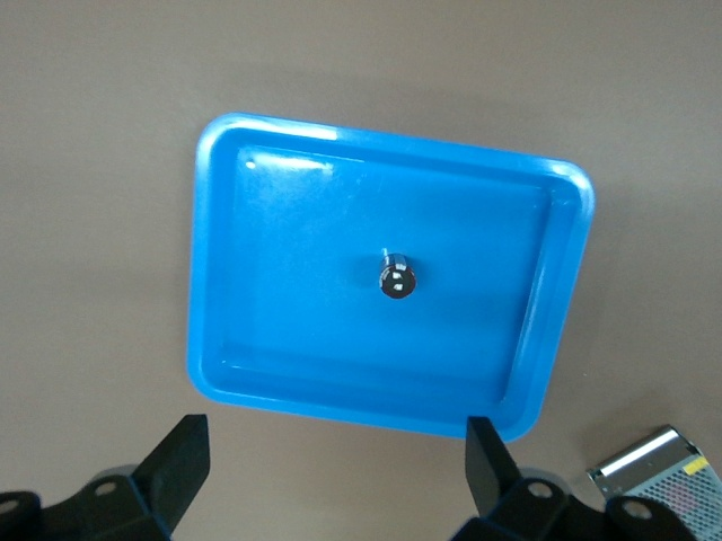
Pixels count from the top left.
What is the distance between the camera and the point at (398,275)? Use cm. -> 35.9
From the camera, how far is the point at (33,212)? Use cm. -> 40.1
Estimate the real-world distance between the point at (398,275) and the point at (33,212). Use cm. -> 34.2
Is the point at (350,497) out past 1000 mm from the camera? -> no
